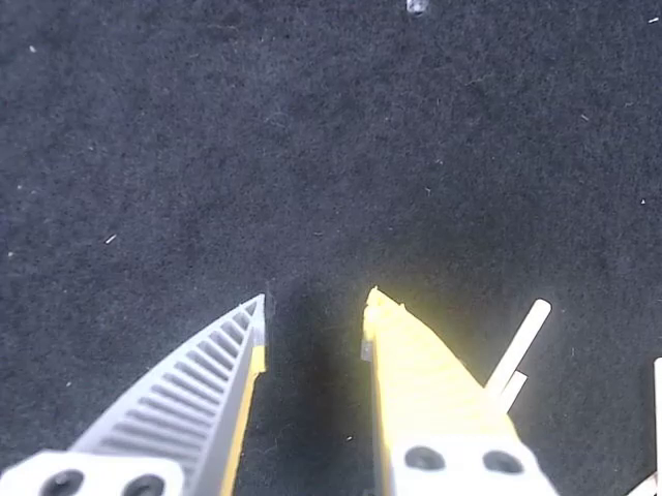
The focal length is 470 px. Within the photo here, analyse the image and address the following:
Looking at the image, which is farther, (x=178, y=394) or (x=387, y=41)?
(x=387, y=41)

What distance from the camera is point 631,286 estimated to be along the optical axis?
0.174 m

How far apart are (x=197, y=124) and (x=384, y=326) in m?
0.077

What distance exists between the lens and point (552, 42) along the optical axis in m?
0.160

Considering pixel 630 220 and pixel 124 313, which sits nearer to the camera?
pixel 124 313

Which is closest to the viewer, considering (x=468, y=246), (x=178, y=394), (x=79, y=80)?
(x=178, y=394)

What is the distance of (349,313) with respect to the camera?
150 mm

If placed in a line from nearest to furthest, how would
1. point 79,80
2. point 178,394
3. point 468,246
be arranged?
point 178,394 → point 79,80 → point 468,246

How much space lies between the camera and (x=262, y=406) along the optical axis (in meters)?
0.146

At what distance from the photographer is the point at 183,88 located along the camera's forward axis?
0.134 meters

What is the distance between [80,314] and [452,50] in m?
0.139

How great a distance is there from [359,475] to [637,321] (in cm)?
11.7

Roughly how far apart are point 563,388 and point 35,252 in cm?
17.7

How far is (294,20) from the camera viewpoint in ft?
0.459

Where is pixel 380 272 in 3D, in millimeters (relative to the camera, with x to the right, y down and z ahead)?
(20, 10, 152)

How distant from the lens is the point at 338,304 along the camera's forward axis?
0.490ft

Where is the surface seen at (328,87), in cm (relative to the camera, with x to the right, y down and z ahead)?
(0.3, -4.7, 14.4)

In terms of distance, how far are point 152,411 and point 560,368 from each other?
0.473 feet

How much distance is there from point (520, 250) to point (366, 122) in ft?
0.229

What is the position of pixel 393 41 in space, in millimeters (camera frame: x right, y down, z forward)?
(23, -63, 148)

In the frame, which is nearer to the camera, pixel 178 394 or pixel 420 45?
pixel 178 394

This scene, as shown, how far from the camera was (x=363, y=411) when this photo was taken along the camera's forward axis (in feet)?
0.503

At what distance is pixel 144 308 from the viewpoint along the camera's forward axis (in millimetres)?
137
